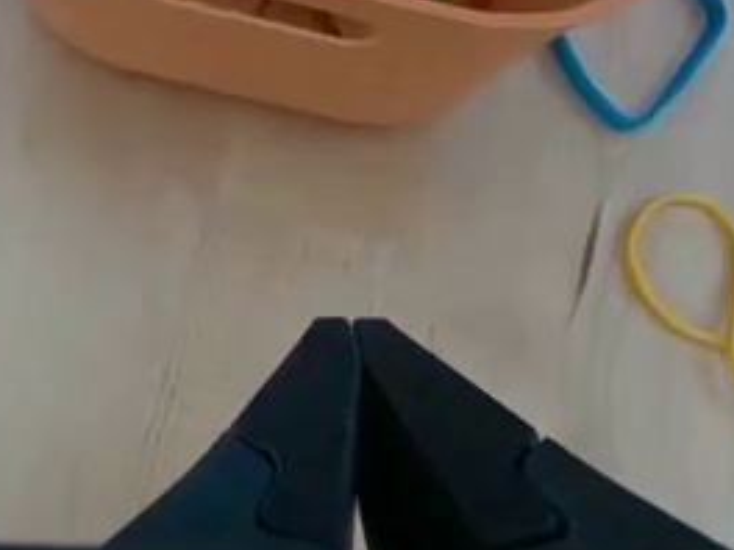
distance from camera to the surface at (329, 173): 23.0 centimetres
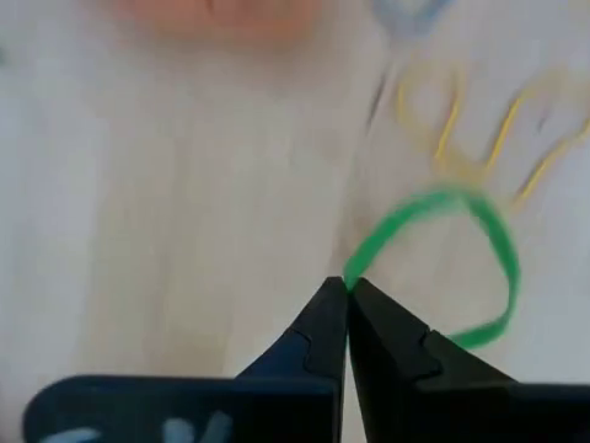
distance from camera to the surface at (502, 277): 22.3 centimetres
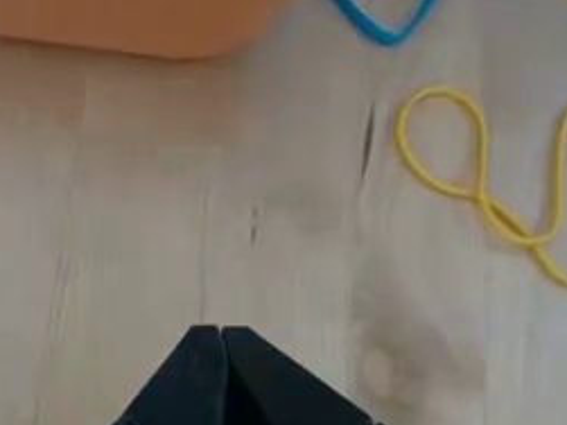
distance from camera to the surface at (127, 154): 23.4 centimetres
